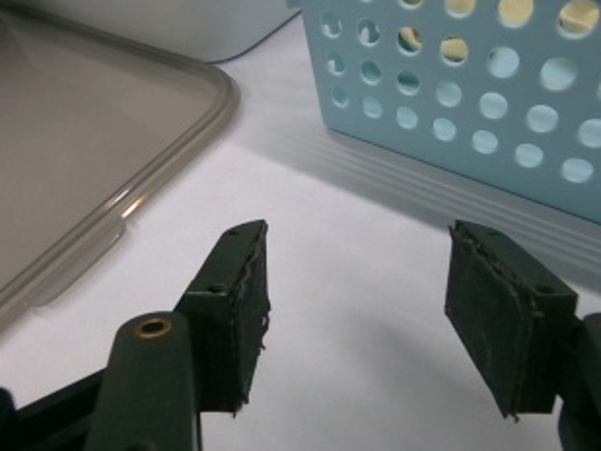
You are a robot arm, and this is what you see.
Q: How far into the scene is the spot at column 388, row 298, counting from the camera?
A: 13.7 centimetres
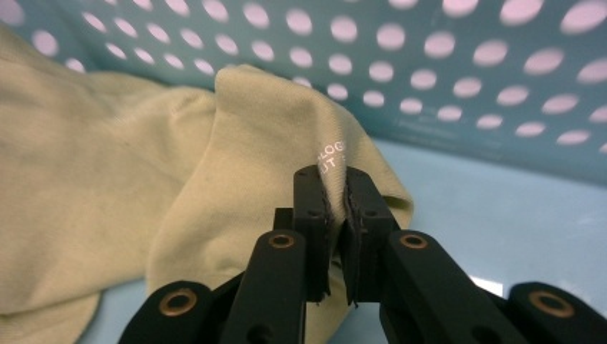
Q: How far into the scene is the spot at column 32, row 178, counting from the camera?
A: 11.4 centimetres
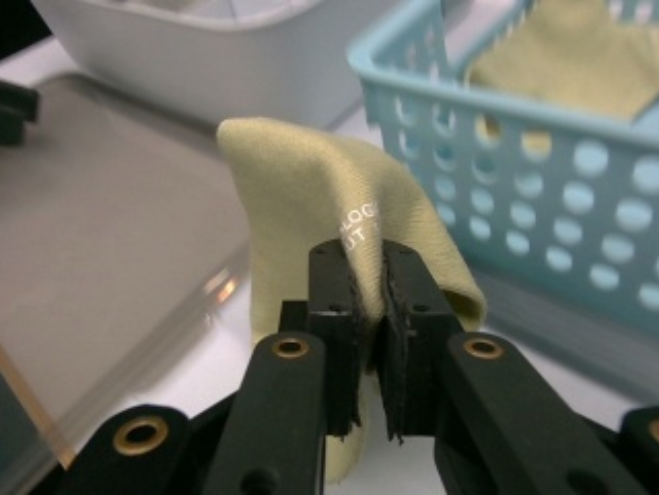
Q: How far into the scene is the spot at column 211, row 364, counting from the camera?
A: 18.1 centimetres
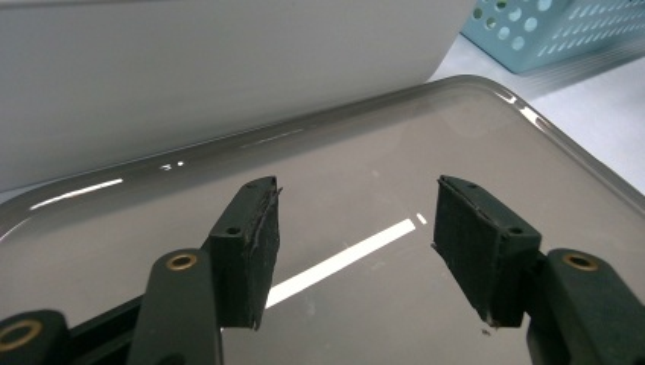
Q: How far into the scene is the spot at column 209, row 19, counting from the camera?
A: 11.4 centimetres
